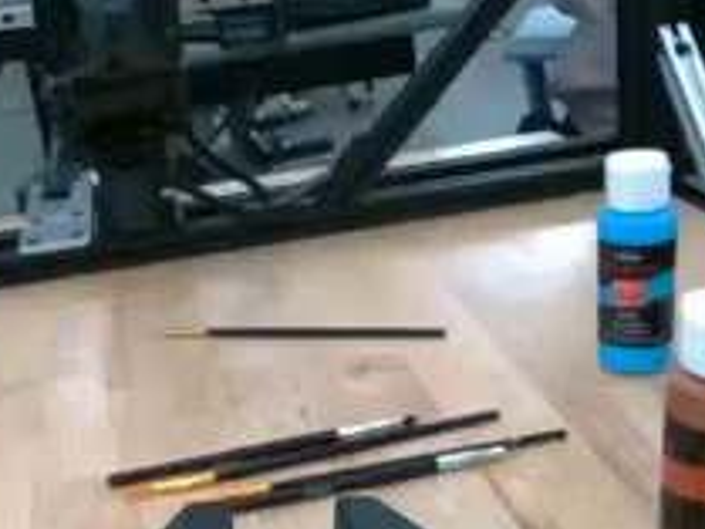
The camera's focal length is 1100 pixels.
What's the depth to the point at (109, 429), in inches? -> roughly 20.4 inches
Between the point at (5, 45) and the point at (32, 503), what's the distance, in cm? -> roughly 24.0 centimetres
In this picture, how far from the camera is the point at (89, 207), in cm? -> roughly 79.7 centimetres
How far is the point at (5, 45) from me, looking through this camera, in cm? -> roughly 55.1 centimetres
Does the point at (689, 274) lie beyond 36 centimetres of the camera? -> yes
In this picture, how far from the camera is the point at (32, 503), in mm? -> roughly 457 millimetres
